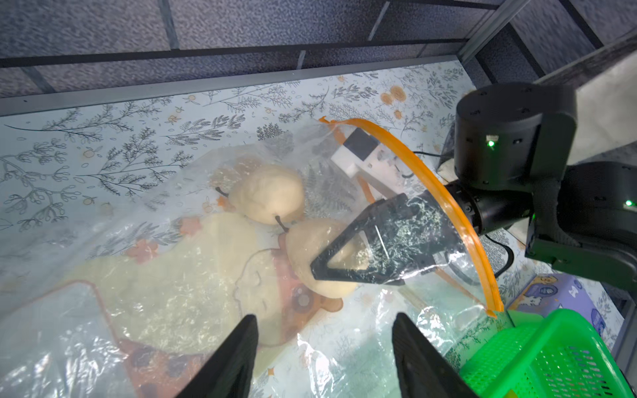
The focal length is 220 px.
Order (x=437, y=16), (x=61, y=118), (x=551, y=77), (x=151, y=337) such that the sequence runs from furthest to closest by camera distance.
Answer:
(x=437, y=16) → (x=551, y=77) → (x=61, y=118) → (x=151, y=337)

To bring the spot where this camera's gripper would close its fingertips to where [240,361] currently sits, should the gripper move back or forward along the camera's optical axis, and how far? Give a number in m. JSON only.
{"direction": "back", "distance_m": 0.021}

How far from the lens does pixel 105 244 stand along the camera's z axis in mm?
237

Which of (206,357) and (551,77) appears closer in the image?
(206,357)

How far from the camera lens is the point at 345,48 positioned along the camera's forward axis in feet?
1.493

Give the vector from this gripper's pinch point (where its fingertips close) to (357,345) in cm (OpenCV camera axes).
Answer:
(4.5, 12.3, 18.6)

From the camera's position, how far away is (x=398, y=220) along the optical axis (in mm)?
185

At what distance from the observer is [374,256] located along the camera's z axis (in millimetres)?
189

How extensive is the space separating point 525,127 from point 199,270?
0.320 meters

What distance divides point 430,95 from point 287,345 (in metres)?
0.555

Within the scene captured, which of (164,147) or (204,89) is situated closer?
(164,147)

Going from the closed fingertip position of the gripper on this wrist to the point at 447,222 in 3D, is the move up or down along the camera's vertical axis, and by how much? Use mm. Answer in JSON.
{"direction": "up", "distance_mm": 33}

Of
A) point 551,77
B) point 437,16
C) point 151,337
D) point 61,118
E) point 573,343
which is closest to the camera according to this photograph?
point 151,337

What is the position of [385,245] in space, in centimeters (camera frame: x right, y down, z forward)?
(5.3, 3.7, 18.6)

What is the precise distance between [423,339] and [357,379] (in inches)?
10.23

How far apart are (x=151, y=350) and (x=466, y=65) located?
0.919m

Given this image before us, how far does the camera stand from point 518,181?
16.9 centimetres

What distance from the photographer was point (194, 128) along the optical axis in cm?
31.0

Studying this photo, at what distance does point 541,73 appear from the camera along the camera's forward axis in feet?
1.828

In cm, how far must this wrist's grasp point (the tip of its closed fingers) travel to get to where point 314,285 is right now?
13.2

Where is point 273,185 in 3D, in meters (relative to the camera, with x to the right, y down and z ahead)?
(-0.057, -0.014, 0.261)

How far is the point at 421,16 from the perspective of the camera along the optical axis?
1.560 feet

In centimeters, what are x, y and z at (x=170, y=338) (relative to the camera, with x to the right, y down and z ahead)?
(-15.7, 13.7, 23.1)

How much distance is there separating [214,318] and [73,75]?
0.331 m

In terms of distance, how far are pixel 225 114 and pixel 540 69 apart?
2.449ft

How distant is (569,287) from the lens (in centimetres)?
38.3

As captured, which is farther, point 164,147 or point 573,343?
point 573,343
